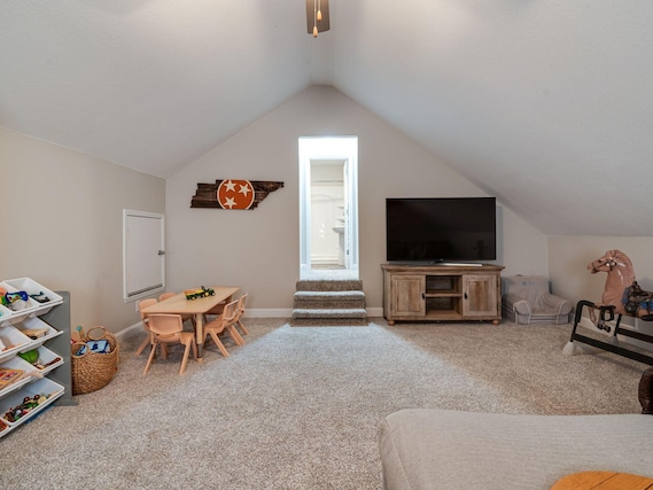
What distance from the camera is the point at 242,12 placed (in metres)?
2.51

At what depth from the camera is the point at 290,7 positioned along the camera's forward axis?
2.70 metres

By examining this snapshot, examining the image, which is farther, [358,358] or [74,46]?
[358,358]

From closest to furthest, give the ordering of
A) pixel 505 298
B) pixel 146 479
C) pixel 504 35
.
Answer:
pixel 146 479 → pixel 504 35 → pixel 505 298

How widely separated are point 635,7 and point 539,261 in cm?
361

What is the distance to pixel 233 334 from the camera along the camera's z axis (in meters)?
3.26

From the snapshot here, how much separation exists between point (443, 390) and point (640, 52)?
2.31 m

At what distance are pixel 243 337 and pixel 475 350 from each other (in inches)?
97.4

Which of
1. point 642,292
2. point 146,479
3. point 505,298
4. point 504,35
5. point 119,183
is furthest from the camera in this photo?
point 505,298

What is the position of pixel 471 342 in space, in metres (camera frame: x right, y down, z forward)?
(1.56, 1.05, 3.25)

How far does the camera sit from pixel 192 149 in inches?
158

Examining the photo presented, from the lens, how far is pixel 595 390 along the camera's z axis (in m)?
2.17

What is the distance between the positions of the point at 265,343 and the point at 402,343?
1.46 meters

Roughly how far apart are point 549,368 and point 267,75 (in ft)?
13.2

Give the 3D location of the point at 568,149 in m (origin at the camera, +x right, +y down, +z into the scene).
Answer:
(1.97, -0.77, 2.43)

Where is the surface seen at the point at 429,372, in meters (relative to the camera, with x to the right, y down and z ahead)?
(0.87, 1.07, 2.55)

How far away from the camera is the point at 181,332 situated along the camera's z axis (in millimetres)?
2767

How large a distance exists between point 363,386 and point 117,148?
3.24 m

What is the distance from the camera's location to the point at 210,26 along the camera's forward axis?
8.10 ft

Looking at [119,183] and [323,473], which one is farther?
[119,183]

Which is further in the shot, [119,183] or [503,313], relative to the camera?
[503,313]

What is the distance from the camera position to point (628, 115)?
6.07ft

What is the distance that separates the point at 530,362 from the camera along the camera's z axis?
271cm
